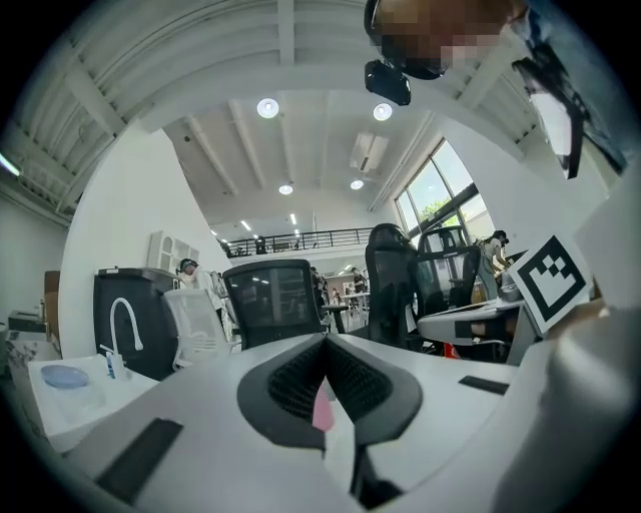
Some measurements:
Between pixel (216, 147) and pixel (358, 190), the lens is nearest to pixel (216, 147).
Along the camera's viewing axis, pixel (323, 259) is 18.2 feet out.
Pixel (374, 251) lies at roughly 2.5 feet from the camera.
